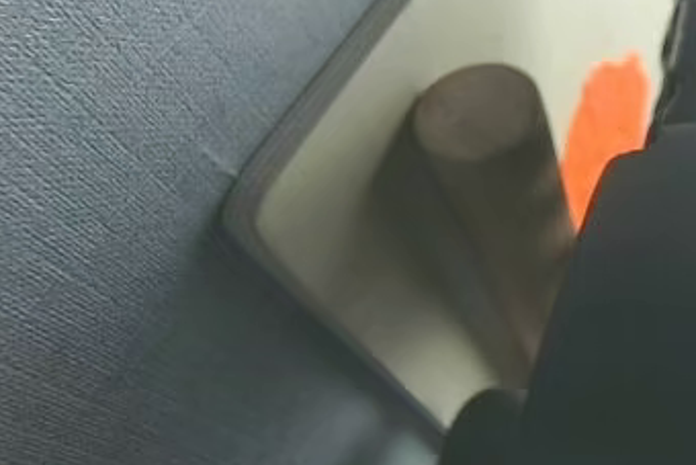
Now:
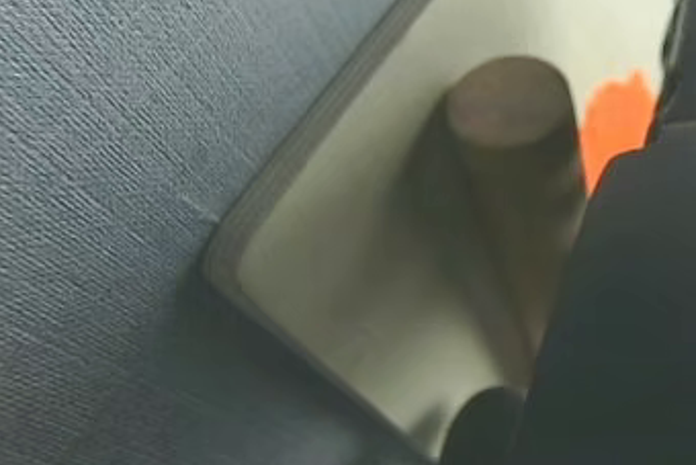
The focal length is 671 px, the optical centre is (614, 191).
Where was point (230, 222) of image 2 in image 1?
[246, 177]
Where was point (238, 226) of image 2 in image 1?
[254, 181]
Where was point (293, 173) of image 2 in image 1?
[306, 131]
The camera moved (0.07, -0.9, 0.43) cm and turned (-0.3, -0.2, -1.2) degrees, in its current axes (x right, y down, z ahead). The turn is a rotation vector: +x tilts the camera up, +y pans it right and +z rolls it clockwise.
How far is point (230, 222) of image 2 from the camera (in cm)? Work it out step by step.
Match in image 1: (246, 177)
Lens distortion: small
Corrected for the turn = (246, 177) rotated by (0.3, 0.2, 1.2) degrees = (249, 166)
Shift in y = 166 - 222 = -56 px
Pixels from centre = 166 - 191 = -25 px
Depth = (focal length * move down - pixels from centre * move ahead) / shift = (671 * (-0.9) - (-25) * 0.43) / (-56) = (-603.9 - (-10.75)) / (-56) = -593.15 / (-56) = 10.6 cm
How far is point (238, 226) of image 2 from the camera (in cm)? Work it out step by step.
Match in image 1: (254, 181)
Lens distortion: small
Corrected for the turn = (254, 181) rotated by (0.3, 0.2, 1.2) degrees = (257, 170)
Shift in y = 170 - 226 = -56 px
Pixels from centre = 170 - 191 = -21 px
Depth = (focal length * move down - pixels from centre * move ahead) / shift = (671 * (-0.9) - (-21) * 0.43) / (-56) = (-603.9 - (-9.03)) / (-56) = -594.87 / (-56) = 10.6 cm
